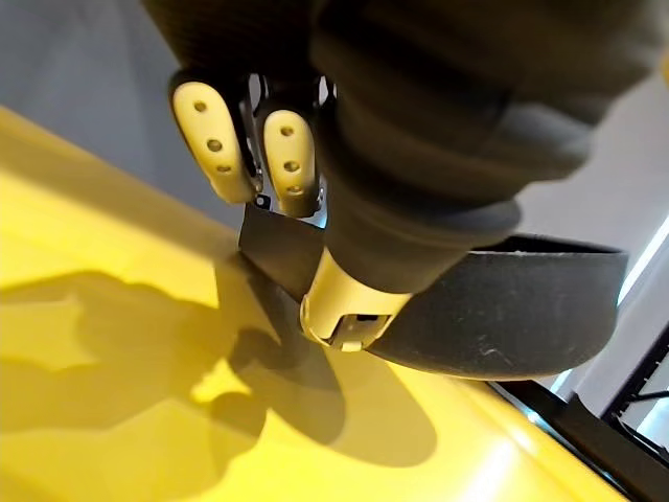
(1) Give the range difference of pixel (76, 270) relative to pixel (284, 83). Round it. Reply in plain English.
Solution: 4cm farther.
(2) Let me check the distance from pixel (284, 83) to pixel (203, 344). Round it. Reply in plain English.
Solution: About 11cm apart.
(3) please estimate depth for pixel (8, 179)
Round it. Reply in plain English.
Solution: Roughly 16cm from the viewpoint.
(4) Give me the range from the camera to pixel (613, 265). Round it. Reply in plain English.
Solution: It's about 13cm away.
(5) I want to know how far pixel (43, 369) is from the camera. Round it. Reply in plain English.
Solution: Depth: 9cm.
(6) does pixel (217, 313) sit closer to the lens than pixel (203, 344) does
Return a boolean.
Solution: False
